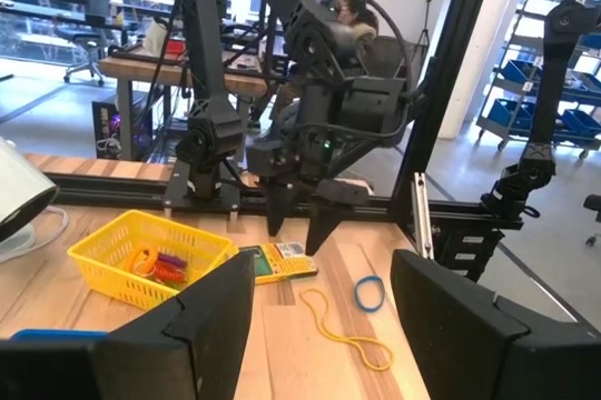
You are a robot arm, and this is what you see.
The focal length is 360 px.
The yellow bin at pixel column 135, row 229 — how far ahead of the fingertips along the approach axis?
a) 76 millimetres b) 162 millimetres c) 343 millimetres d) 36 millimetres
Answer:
c
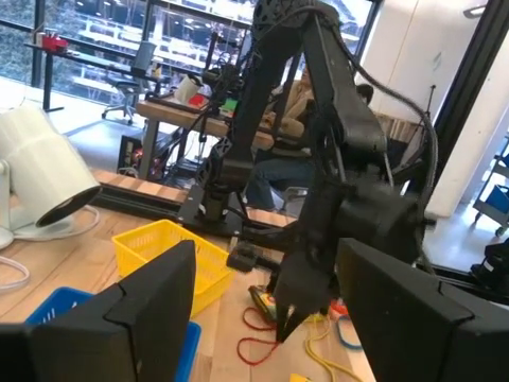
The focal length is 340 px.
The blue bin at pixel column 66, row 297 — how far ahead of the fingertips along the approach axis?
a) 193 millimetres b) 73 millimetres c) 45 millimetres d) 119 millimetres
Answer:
a
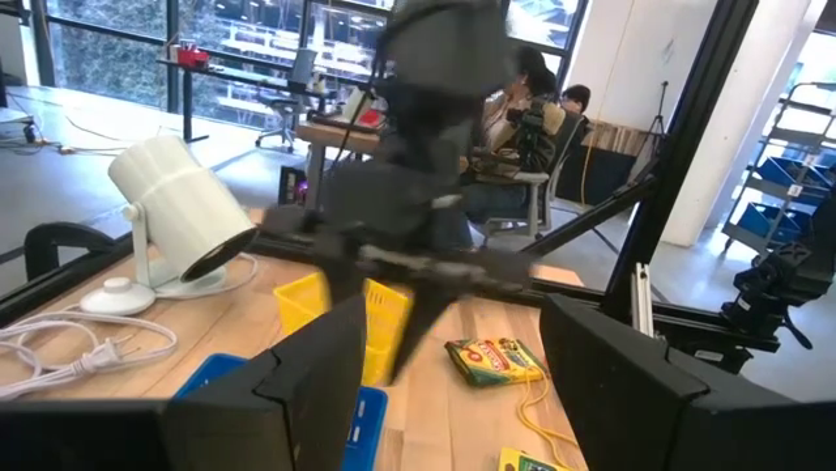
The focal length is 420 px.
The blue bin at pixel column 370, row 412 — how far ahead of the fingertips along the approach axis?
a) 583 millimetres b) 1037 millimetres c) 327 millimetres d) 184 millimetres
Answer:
d
